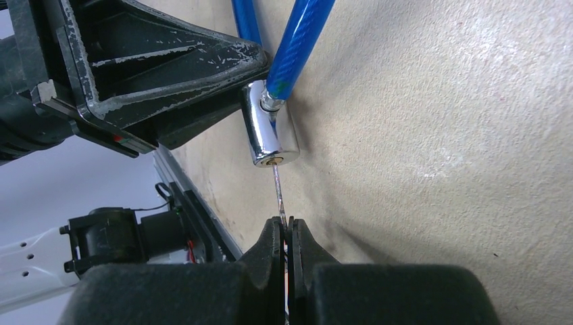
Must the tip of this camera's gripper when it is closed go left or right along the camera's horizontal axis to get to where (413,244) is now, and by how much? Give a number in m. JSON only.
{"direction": "right", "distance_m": 0.049}

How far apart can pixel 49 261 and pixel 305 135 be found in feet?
1.172

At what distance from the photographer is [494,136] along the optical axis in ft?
0.272

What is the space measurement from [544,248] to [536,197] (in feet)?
0.046

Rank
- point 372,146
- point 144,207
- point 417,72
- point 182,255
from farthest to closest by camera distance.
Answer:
point 144,207 → point 182,255 → point 372,146 → point 417,72

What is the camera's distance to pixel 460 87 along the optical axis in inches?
3.48

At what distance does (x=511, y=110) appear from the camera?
3.08 inches

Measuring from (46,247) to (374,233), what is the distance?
38.8 cm

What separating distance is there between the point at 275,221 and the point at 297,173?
0.049m

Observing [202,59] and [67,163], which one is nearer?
[202,59]

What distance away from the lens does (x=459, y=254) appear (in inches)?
3.87

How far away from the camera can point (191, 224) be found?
404 millimetres

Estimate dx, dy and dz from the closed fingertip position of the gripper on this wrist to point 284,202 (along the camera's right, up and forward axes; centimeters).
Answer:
(-0.3, 0.3, 4.8)

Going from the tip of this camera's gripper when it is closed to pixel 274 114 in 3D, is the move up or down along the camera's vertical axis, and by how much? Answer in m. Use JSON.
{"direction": "up", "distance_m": 0.052}

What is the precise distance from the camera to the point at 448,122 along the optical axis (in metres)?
0.093

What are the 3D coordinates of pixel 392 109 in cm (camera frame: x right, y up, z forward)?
(3.8, 2.2, 11.1)

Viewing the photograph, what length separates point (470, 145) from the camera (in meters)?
0.089

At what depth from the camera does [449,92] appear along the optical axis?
91mm

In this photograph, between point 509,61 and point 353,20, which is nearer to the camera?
point 509,61

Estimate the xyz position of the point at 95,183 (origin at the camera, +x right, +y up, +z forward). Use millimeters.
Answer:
(-426, -37, 631)

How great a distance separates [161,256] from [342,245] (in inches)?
13.78

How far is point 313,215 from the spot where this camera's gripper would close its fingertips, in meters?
0.026

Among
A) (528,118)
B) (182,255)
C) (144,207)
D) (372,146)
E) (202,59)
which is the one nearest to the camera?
(528,118)

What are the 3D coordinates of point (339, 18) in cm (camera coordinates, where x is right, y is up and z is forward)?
(2.0, 6.3, 12.4)

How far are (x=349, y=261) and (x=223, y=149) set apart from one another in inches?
6.74

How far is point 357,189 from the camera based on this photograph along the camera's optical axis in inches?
5.32
